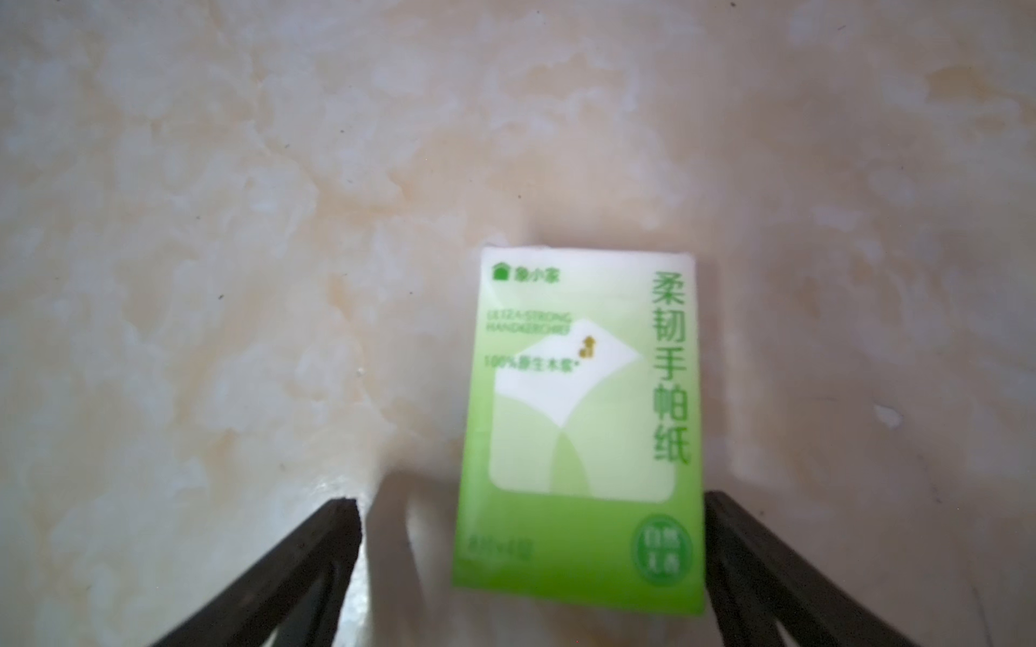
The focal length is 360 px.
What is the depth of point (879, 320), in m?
0.103
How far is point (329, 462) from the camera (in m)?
0.107
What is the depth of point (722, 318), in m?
0.107
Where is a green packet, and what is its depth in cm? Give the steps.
Pixel: (580, 524)
Opposite edges: (468, 423), (699, 435)
Span in pixels = √((699 - 468)² + (435 - 423)²) = 231 px
Actual span ≈ 4.9 cm
Distance = focal length · actual span / span in pixels = 360 · 4.9 / 231 = 7.6 cm
